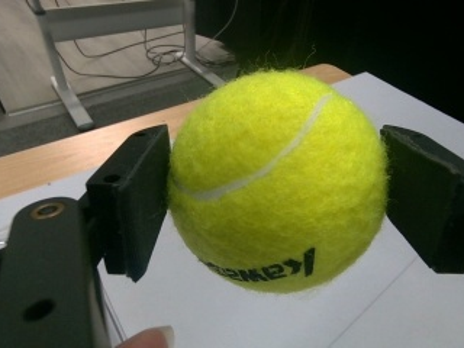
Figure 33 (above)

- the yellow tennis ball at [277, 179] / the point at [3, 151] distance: 163cm
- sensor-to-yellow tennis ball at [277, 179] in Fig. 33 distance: 8cm
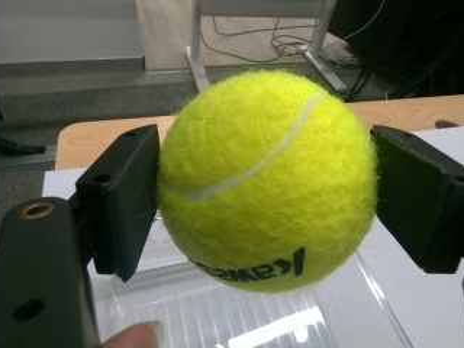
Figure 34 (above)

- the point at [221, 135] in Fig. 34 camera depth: 8cm
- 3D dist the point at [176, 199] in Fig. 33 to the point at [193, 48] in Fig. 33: 206cm
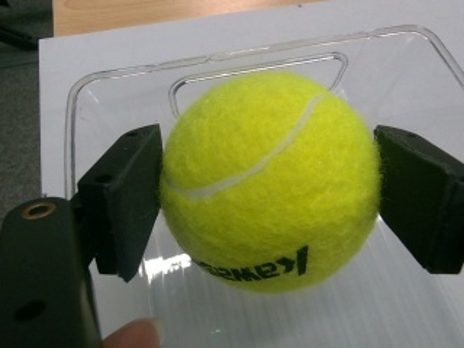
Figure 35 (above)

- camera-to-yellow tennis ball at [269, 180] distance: 8cm
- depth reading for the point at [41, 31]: 117cm
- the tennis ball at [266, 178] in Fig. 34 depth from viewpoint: 8cm
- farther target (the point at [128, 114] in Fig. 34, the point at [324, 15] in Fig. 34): the point at [324, 15] in Fig. 34
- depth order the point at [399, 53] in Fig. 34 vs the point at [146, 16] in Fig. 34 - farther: the point at [146, 16] in Fig. 34
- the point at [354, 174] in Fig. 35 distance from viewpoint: 8cm
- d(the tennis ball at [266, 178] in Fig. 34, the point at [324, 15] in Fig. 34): 199cm
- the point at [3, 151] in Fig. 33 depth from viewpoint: 139cm
